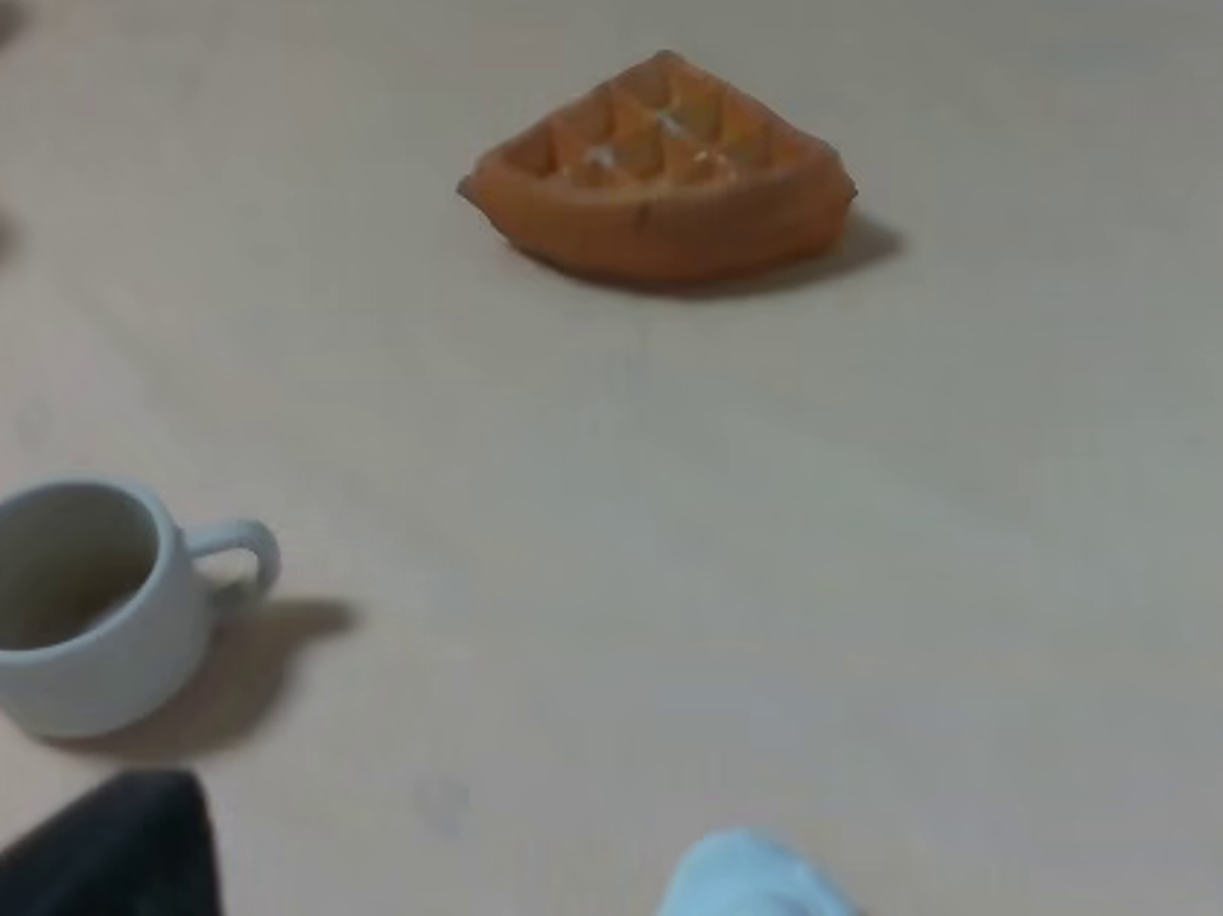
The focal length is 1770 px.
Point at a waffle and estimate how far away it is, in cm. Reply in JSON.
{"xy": [664, 179], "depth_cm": 50.3}
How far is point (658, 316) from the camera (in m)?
0.517
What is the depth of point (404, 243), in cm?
53.9
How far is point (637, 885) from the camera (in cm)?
40.3
